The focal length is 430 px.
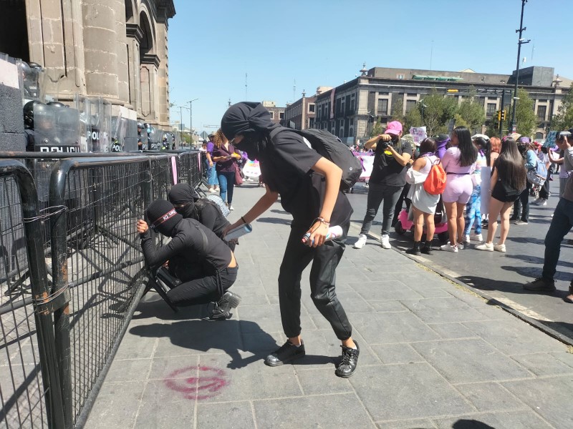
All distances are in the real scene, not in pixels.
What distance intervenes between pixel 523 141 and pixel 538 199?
397cm

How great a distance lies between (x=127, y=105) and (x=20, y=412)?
451 inches

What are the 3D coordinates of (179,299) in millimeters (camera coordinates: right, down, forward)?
(-951, 760, 3787)

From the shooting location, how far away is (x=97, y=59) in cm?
1120

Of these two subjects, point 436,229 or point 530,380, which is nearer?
point 530,380

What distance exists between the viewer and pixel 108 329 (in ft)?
10.2

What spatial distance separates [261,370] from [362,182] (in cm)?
1547

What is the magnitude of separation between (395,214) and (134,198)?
610 centimetres

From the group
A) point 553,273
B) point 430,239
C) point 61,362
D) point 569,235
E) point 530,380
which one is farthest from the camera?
point 569,235

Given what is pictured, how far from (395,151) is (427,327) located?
336 centimetres

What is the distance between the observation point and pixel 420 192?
6.44 m

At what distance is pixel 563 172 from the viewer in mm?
7520

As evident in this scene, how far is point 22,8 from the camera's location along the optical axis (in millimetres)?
14570

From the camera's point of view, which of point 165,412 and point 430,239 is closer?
point 165,412

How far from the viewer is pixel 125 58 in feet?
41.0

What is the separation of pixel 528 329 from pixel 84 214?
12.1 ft

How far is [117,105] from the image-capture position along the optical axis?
11695mm

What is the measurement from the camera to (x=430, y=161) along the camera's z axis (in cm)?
639

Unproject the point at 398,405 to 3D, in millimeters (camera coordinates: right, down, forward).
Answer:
(692, 1183, 2635)

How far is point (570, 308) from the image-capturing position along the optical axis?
4430mm

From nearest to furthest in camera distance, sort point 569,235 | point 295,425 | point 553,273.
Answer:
point 295,425, point 553,273, point 569,235

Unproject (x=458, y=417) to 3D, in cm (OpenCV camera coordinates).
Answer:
(102, 121, 253)

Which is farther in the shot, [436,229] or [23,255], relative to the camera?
[436,229]
